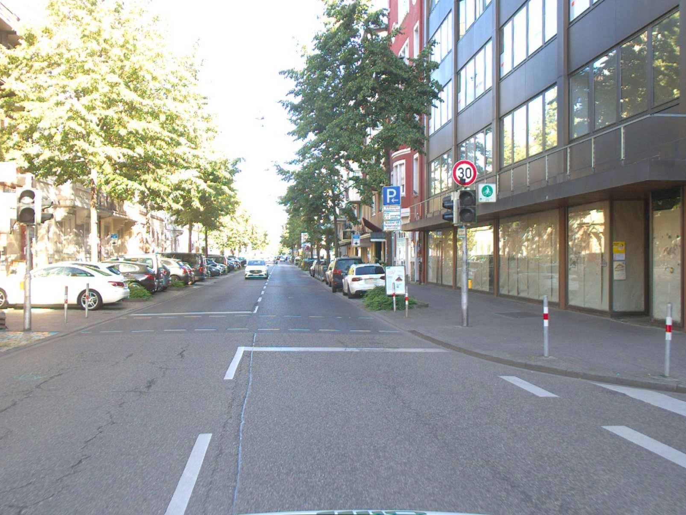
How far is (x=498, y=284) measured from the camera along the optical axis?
2544 centimetres

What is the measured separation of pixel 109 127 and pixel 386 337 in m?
16.2

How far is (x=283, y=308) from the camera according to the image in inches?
921

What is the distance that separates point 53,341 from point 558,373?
9638 millimetres

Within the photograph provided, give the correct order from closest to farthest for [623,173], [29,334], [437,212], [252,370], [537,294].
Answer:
[252,370]
[623,173]
[29,334]
[537,294]
[437,212]

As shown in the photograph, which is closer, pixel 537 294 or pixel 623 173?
pixel 623 173

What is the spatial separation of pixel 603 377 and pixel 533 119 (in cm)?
1438

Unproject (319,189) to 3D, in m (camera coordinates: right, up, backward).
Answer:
(-1.61, 4.34, -46.61)

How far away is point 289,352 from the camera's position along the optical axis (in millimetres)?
12013

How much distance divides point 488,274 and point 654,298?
1184 cm

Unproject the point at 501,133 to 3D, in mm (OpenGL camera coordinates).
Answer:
(5787, 4316, -25346)

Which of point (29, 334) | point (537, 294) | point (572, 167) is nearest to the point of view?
point (29, 334)

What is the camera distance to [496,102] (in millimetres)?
25318

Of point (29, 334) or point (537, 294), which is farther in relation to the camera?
point (537, 294)

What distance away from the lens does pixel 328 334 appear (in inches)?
596

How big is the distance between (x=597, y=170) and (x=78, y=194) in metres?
30.7

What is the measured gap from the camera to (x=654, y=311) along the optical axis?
48.9ft

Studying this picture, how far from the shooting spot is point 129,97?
24.1 metres

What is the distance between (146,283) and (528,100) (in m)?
16.5

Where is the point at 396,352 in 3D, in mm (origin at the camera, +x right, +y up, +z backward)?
(952, -1602, -12338)

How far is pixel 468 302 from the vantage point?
24181 millimetres

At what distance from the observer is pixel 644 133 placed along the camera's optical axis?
15206mm

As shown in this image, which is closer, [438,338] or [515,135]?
[438,338]
